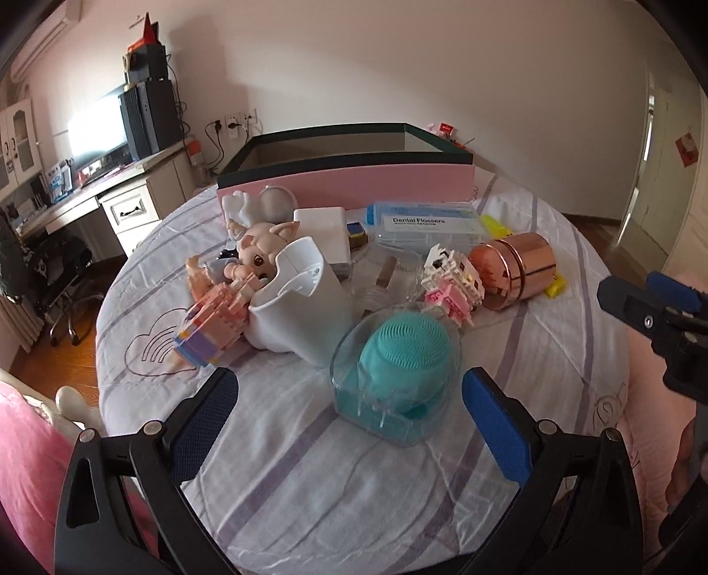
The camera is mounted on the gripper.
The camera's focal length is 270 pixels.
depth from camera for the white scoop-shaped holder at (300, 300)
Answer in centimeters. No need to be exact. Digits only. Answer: 12
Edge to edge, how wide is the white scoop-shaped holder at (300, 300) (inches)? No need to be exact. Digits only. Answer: 2
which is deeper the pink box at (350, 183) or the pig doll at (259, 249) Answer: pink box
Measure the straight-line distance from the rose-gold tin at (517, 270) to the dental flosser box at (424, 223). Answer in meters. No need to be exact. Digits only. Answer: 0.08
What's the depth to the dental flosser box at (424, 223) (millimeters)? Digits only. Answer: 196
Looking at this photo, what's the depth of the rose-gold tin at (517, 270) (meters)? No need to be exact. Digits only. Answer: 0.15
